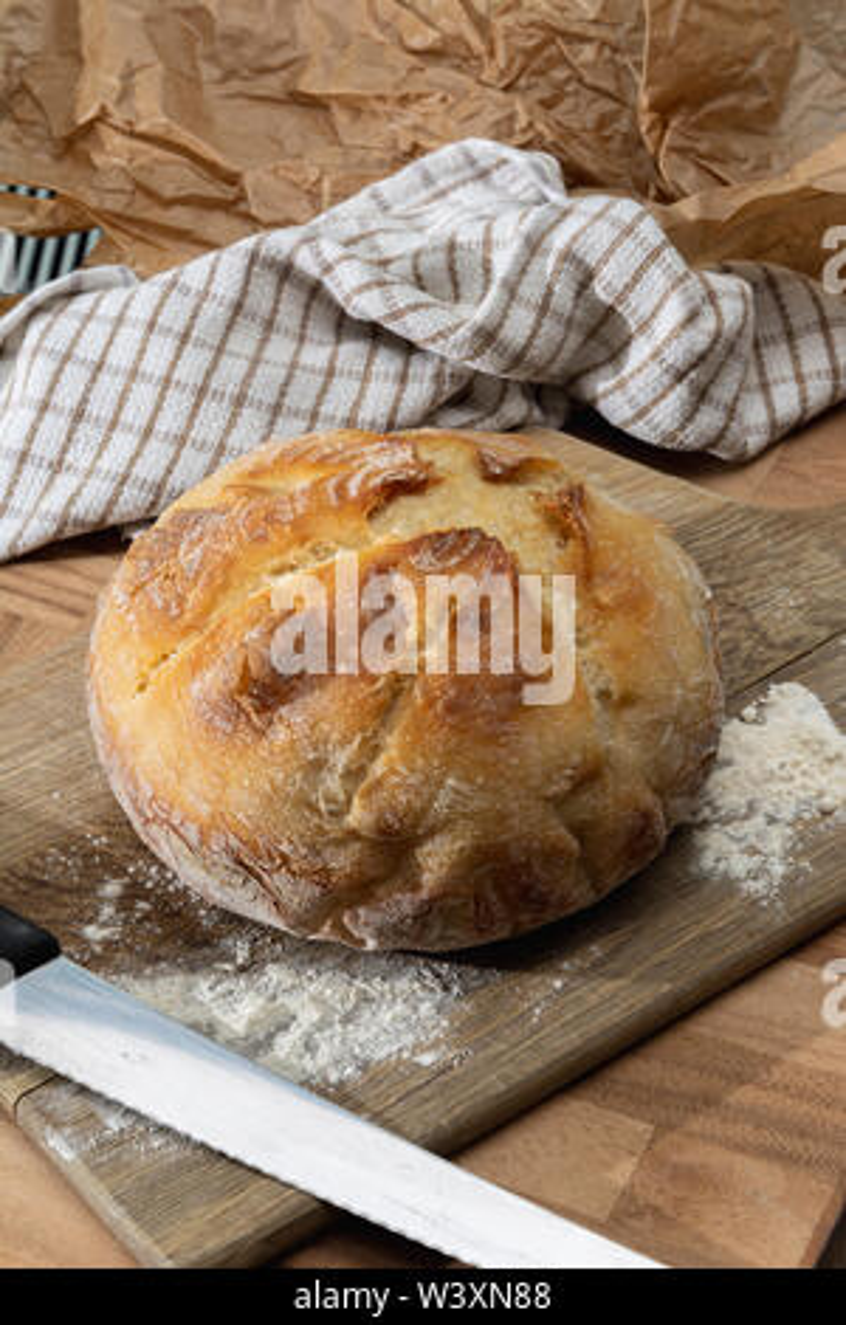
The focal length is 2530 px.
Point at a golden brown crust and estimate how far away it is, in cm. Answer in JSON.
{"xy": [401, 742], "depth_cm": 80.8}
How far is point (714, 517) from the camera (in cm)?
105.2
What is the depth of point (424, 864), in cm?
81.3
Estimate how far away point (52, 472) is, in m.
1.089
